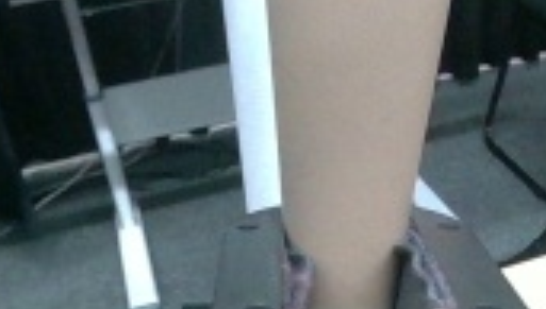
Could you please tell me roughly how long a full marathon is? A full marathon is about 42.2 kilometres long.
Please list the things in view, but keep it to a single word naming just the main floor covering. Carpet
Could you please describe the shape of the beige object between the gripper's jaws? It is long and rounded, narrowing slightly toward the jaws.
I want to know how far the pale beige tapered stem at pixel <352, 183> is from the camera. 8.6 centimetres
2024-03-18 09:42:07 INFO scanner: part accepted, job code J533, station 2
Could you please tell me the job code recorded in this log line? The job code recorded is J533.
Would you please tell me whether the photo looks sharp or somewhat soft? The photo looks somewhat soft and blurry.
